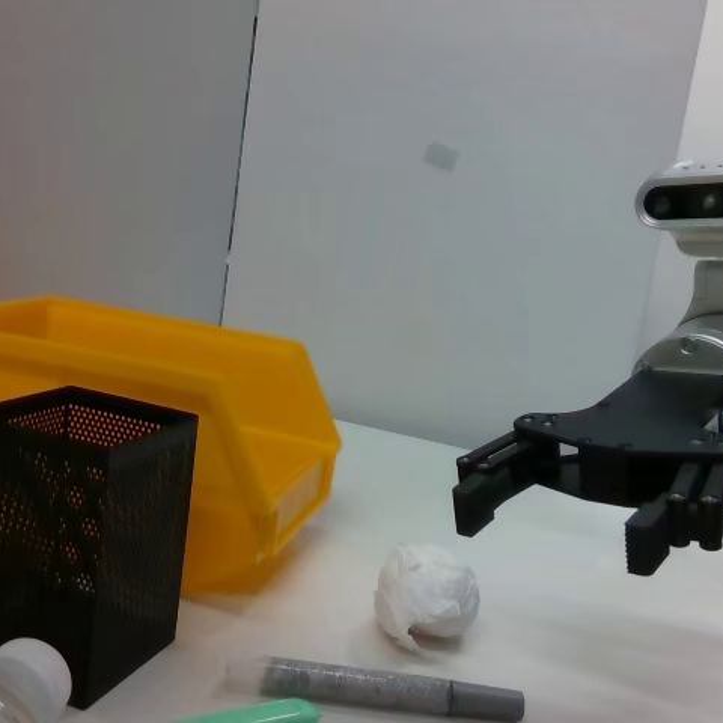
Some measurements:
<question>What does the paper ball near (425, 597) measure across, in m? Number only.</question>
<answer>0.053</answer>
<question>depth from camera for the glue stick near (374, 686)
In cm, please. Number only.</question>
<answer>39.8</answer>
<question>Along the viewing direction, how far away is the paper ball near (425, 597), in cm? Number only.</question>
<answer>44.5</answer>
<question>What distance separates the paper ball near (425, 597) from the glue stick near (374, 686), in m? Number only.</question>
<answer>0.060</answer>
